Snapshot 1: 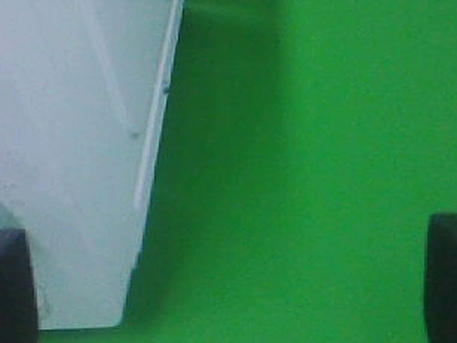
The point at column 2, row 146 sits twenty-six centimetres from the camera.
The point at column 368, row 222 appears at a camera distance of thirty-eight centimetres.
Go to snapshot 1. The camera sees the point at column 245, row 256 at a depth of thirty-seven centimetres.
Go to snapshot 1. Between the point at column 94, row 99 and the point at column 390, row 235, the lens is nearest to the point at column 94, row 99.
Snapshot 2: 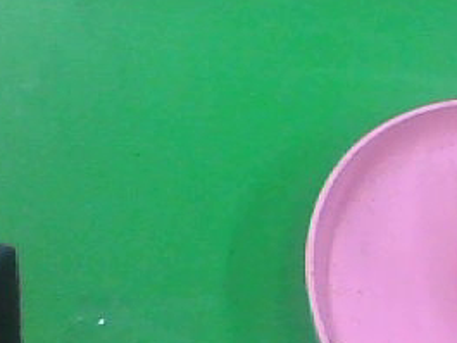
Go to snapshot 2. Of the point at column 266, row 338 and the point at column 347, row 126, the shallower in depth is the point at column 266, row 338.
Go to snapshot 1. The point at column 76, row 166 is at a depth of twenty-nine centimetres.
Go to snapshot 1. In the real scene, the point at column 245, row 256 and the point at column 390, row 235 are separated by seven centimetres, point to point.
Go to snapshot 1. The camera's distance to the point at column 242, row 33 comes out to fifty centimetres.
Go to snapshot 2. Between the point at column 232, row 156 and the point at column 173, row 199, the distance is four centimetres.
